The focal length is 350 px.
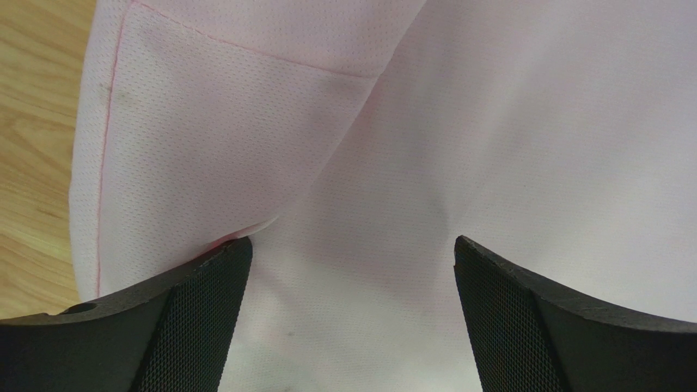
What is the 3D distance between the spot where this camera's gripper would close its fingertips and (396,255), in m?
0.03

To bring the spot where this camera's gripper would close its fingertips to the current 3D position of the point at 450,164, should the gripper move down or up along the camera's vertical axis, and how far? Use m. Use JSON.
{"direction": "up", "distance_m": 0.034}

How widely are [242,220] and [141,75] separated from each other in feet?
0.19

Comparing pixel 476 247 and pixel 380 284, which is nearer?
pixel 476 247

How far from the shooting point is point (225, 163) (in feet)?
0.41

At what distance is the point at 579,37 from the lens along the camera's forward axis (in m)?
0.14

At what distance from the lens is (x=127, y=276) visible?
5.01 inches

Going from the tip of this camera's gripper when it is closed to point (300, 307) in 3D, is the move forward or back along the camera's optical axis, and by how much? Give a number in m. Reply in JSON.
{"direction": "forward", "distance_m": 0.021}

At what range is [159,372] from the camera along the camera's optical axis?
79 mm

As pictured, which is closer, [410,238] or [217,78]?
[217,78]

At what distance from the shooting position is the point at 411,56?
0.434 feet

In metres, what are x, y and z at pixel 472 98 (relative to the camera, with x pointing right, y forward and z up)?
(0.048, 0.140, 0.040)

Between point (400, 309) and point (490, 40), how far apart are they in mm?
126

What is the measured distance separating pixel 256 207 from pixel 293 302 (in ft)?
0.19

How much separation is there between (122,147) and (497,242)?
0.16 metres

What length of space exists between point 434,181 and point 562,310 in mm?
85

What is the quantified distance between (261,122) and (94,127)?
5.3cm

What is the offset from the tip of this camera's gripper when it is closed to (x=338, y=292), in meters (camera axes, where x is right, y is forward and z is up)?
(-0.006, 0.020, -0.026)

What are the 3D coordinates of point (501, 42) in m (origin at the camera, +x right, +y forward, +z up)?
(0.056, 0.133, 0.060)

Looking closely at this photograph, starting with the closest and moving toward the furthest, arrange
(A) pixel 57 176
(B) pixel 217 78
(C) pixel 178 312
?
(C) pixel 178 312 → (B) pixel 217 78 → (A) pixel 57 176

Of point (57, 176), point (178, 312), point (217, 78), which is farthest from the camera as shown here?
point (57, 176)

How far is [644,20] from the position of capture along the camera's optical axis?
0.14 meters

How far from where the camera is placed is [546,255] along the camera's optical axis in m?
0.17

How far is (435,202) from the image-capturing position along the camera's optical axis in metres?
0.16

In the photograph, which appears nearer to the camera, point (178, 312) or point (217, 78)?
point (178, 312)

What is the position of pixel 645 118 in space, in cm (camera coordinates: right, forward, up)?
(12.5, 15.0, 3.5)

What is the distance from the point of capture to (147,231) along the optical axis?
12.3 centimetres
